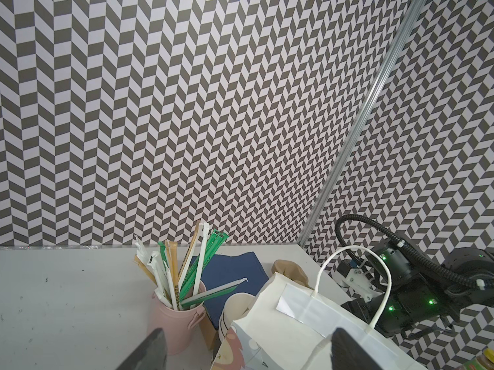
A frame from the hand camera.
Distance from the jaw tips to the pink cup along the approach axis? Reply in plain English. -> Approximately 202 mm.
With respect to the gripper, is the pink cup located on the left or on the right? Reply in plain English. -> My answer: left.
